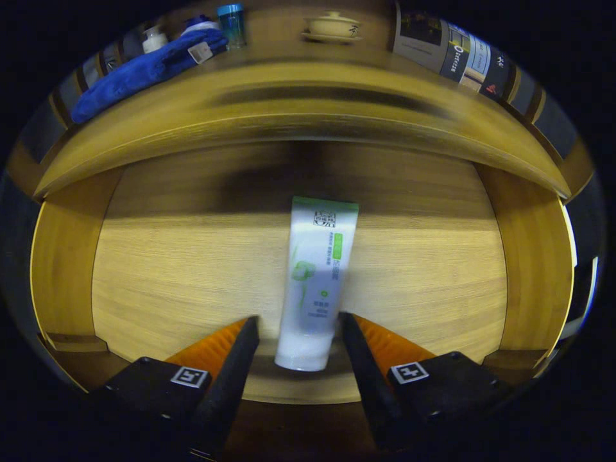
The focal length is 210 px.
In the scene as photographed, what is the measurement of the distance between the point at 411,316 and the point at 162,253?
206mm

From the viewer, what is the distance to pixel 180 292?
0.450ft

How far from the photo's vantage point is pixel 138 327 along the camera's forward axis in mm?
125

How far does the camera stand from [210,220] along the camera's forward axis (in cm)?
15.2

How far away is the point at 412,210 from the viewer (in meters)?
0.154

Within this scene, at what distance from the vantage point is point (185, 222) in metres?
0.151

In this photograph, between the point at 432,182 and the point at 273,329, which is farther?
the point at 432,182

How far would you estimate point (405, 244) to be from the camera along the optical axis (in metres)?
0.146

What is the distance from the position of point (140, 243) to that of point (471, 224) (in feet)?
0.996

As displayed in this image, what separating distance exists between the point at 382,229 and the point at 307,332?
3.89 inches

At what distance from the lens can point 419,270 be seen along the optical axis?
0.140 metres

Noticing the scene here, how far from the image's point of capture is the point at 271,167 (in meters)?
0.164

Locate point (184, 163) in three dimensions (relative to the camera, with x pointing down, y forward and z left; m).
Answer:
(-0.076, 0.166, 0.117)

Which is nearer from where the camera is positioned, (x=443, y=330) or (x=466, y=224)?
(x=443, y=330)

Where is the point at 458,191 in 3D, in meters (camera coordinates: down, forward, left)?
(-0.045, 0.160, -0.144)

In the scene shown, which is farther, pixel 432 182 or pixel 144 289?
pixel 432 182

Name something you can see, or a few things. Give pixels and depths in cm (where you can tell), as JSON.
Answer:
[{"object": "pulled-open drawer", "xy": [172, 282], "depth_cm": 13.9}, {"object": "saucer", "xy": [332, 38]}]

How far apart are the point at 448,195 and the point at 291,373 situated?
219 mm
